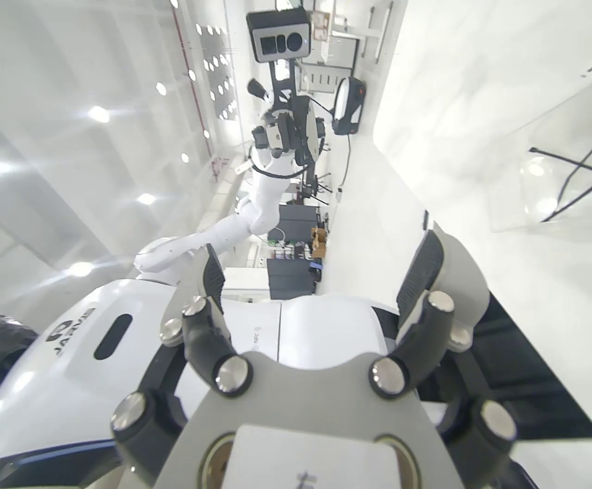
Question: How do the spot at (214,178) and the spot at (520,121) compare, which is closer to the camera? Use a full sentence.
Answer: The nearer to the camera, of the spot at (214,178) and the spot at (520,121), is the spot at (520,121).

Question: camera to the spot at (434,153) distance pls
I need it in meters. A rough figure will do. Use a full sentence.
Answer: The spot at (434,153) appears at a camera distance of 0.4 m.

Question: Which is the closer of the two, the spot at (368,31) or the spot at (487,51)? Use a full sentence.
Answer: Depth-wise, of the spot at (368,31) and the spot at (487,51), the nearer is the spot at (487,51).

